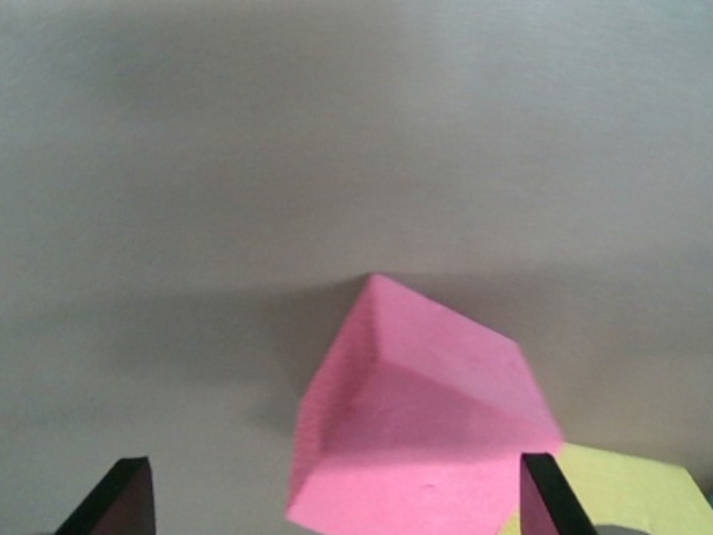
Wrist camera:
Operator: What is the distance between the spot seen at column 415, row 454 and the yellow block seen at column 618, row 511, measured point to point? Roughly is fine.
Robot: Looks like 89 mm.
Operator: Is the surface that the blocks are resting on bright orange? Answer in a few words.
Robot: No, it's a plain grey.
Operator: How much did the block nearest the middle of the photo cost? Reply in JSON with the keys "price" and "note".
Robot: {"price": null, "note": "The photo can't show what the block cost."}
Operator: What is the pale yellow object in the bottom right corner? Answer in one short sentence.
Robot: It looks like a yellow block, partly out of view.
Operator: I'd like the distance from the camera to the spot seen at column 415, row 454. Roughly is fine.
Robot: Roughly 177 mm.
